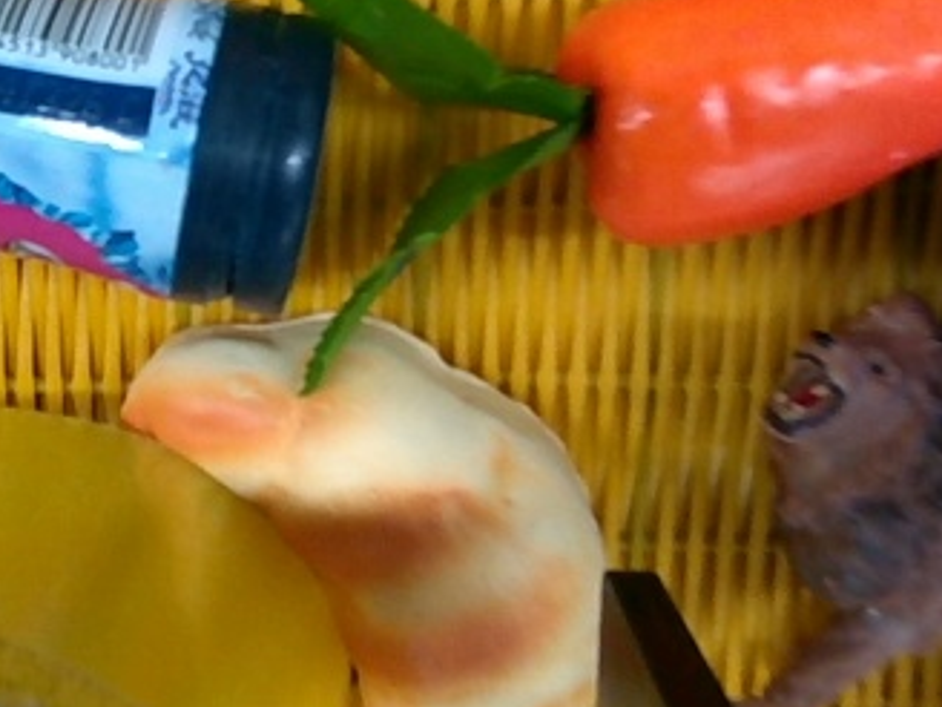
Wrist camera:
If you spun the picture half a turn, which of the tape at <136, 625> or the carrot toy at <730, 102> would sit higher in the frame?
The tape.

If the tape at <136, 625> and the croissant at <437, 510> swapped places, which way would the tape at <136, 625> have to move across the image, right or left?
Right.

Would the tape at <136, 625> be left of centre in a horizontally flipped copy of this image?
No.

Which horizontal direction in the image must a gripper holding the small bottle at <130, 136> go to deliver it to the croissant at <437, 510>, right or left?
Right.

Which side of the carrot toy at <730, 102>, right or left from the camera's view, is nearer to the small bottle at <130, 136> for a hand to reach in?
Left.

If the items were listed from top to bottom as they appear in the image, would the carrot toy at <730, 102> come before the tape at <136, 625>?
Yes.

